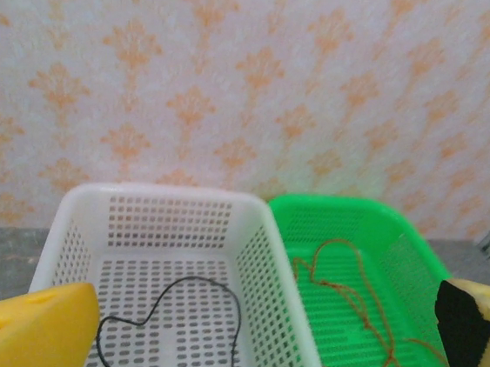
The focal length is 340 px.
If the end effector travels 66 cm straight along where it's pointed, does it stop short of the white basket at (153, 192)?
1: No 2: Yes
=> 1
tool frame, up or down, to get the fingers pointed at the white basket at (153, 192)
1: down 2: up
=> 1
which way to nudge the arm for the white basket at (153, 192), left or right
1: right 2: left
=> 2
